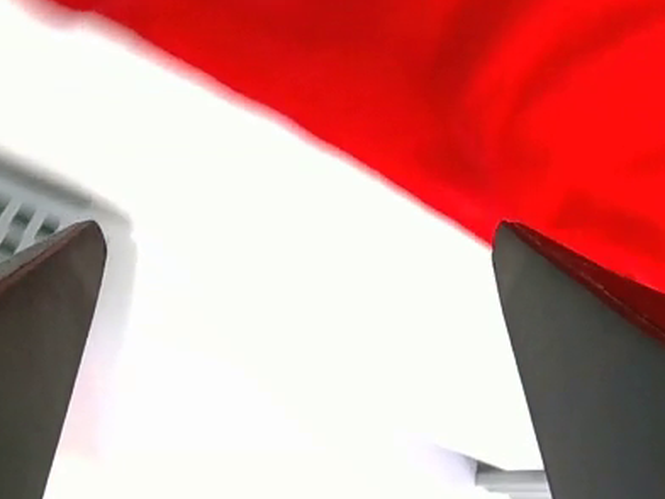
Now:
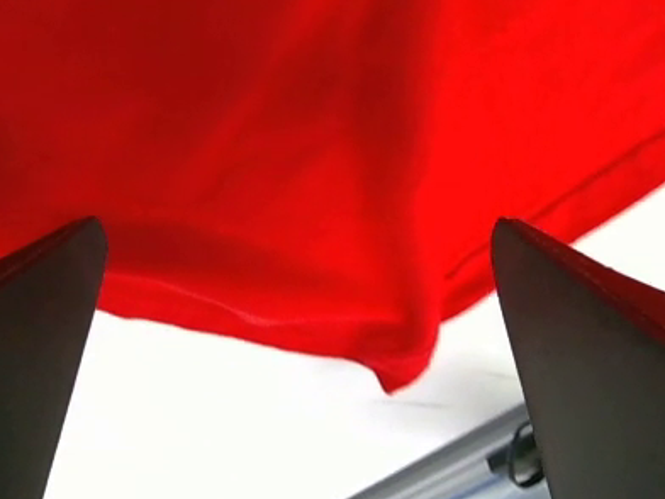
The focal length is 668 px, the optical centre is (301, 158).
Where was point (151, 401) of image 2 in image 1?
[472, 333]
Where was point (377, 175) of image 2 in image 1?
out of view
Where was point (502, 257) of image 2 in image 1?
on the gripper
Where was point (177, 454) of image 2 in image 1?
[449, 376]
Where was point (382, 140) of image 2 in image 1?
out of view
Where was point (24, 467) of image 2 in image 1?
on the gripper
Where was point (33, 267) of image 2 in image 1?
on the gripper
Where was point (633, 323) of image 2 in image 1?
on the gripper
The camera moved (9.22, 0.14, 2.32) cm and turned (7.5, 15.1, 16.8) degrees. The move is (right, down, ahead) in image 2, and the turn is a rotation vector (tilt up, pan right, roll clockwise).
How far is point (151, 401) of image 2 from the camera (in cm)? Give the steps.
Same point in image 1: (472, 333)
Lens distortion: small
With the camera's turn undone = (472, 333) rotated by (-7.5, -15.1, -16.8) degrees = (353, 388)
Shift in x = 353 - 151 = 202 px
Pixels from centre = 353 - 301 = 52 px
Depth = (focal length * move right - pixels from centre * move ahead) / shift = (668 * 9.22 - 52 * 2.32) / 202 = (6158.96 - 120.64) / 202 = 6038.32 / 202 = 29.9 cm
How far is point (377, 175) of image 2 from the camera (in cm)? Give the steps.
Same point in image 1: out of view, so can't triangulate
Depth ≈ 19.2 cm
